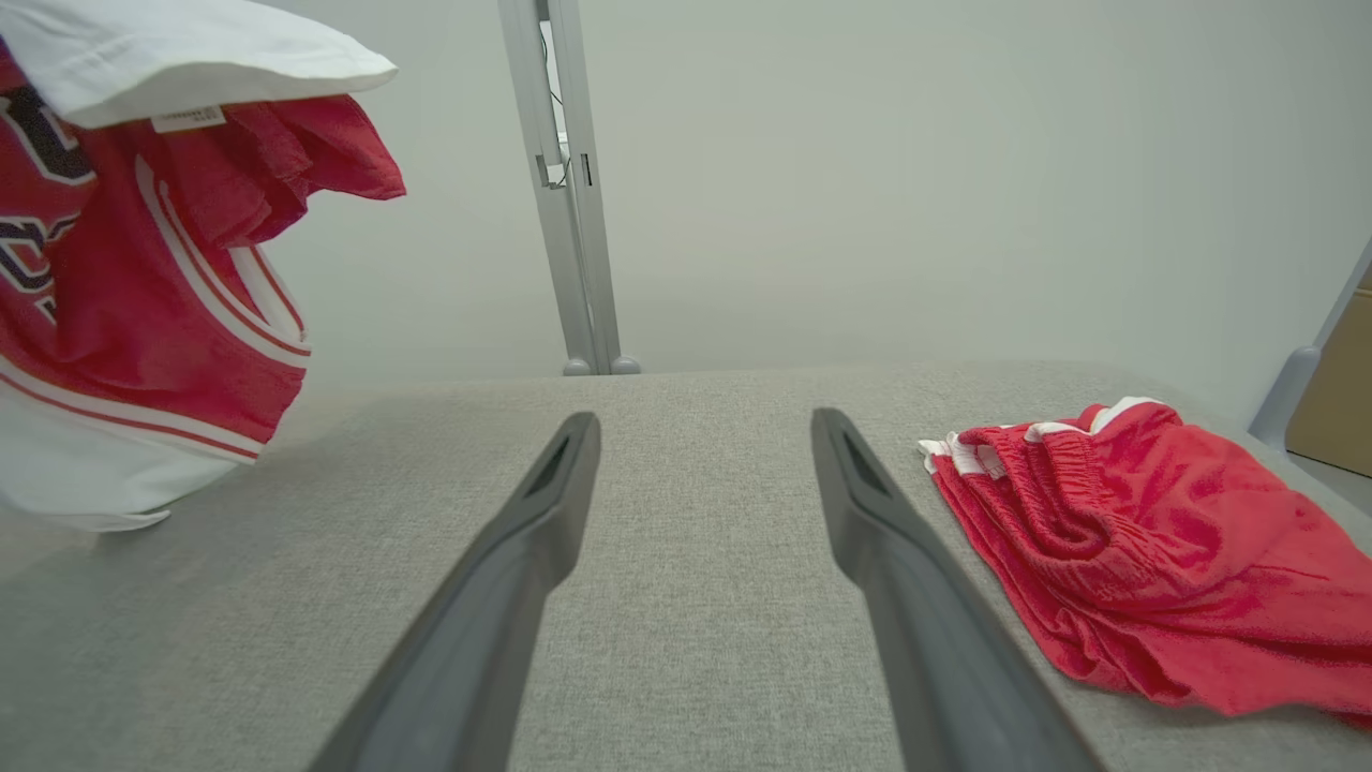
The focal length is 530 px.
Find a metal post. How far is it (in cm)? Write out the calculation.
Location: (556, 194)
Opposite edges: (534, 192), (599, 181)
Apparent size = √((599 − 534)² + (192 − 181)²) = 66 px
Actual size ≈ 7.9 cm
Distance from the camera = focal length × actual size / apparent size = 530 × 7.9 / 66 = 63.4 cm
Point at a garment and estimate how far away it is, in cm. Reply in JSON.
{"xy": [130, 291], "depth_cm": 23.9}
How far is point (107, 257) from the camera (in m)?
0.230
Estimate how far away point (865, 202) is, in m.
0.617
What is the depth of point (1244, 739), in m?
0.171
